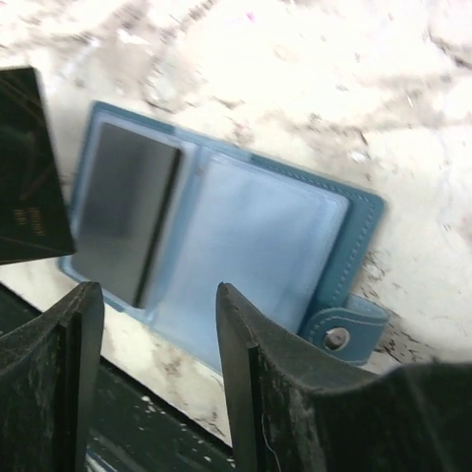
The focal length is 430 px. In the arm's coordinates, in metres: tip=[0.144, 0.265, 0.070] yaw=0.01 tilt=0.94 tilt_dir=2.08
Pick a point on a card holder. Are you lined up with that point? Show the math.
Card holder: pixel (198, 215)
Spot straight below the gripper: (226, 271)
Offset right in the picture ≈ -0.015 m
Offset up in the picture ≈ 0.025 m
Picture right, in the arm's axes = (cos(yaw), sin(yaw)) = (cos(0.01), sin(0.01)) = (1.000, 0.010)
Picture up, in the arm's axes = (-sin(yaw), cos(yaw)) = (-0.010, 1.000)
Move = offset right × picture right + offset up × picture up = -0.015 × (1.000, 0.010) + 0.025 × (-0.010, 1.000) = (-0.015, 0.025) m
New position = tip + move = (0.144, 0.265) + (-0.015, 0.025) = (0.129, 0.290) m
Length of the move = √((-0.015)² + 0.025²) = 0.029 m
Lined up (within 0.02 m)? 0.029 ≥ 0.02, so no
